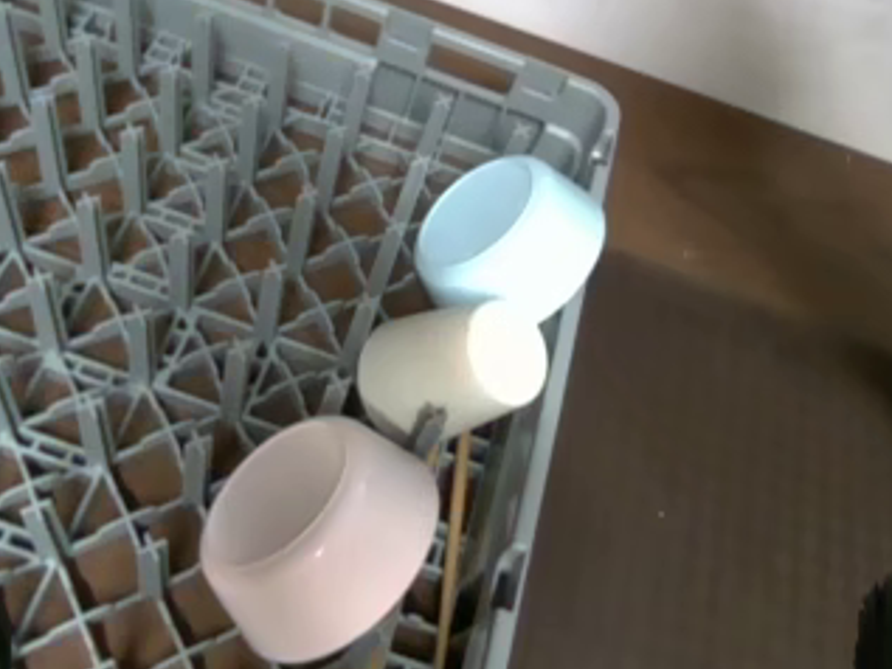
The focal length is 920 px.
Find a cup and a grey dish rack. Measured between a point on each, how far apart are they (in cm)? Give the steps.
Cup: pixel (319, 527), depth ≈ 39.5 cm
Grey dish rack: pixel (18, 271), depth ≈ 54.8 cm
Difference across the image ≈ 22.9 cm
Depth difference = 54.8 - 39.5 = 15.3 cm
Distance = √(difference across the image² + depth difference²) = √(22.9² + 15.3²) = 27.5 cm
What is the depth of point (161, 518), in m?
0.491
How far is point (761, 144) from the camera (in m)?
0.755
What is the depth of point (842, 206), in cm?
73.8
